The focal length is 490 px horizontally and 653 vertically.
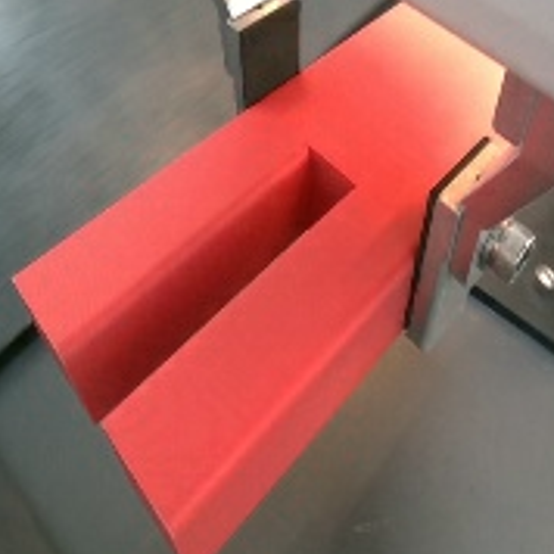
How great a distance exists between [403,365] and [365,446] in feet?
0.13

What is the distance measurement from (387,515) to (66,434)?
0.492 feet

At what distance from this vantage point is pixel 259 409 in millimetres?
103

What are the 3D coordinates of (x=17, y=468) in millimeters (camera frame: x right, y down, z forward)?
(-117, 65, 223)

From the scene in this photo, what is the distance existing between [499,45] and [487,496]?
177 millimetres

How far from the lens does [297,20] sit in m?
0.16

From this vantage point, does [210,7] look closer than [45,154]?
No

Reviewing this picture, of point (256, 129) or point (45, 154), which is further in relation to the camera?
point (45, 154)

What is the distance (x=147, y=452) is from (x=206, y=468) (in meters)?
0.01

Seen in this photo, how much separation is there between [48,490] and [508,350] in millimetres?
225

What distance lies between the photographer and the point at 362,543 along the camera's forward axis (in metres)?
0.20

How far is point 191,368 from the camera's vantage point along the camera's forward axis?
10.9 centimetres

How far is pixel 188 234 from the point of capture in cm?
13.0

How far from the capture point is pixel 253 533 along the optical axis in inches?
7.94

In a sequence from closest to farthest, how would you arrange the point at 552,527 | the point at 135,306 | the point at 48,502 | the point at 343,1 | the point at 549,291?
the point at 135,306 → the point at 552,527 → the point at 48,502 → the point at 549,291 → the point at 343,1

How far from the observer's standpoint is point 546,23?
6.0cm

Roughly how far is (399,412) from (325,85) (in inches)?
4.79

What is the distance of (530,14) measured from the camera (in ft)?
0.20

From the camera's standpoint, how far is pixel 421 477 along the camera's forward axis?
0.21 metres

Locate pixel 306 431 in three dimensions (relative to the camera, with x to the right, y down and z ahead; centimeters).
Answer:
(0.7, 2.8, 11.8)

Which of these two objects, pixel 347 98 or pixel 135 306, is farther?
pixel 347 98

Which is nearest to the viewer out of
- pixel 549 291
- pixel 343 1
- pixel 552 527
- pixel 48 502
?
pixel 552 527

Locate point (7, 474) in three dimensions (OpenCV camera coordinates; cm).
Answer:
(-12.0, 6.7, 22.1)
